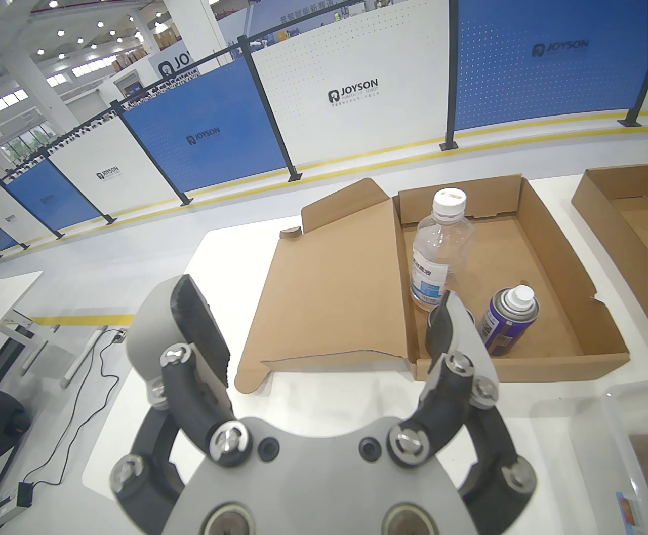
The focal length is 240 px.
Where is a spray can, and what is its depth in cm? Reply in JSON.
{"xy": [514, 309], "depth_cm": 23.2}
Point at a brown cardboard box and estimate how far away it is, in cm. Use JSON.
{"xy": [336, 303], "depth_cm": 37.0}
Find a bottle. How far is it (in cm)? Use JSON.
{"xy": [444, 236], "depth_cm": 25.3}
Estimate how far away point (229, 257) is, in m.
0.59
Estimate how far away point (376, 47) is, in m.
1.66
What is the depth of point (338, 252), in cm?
43.6
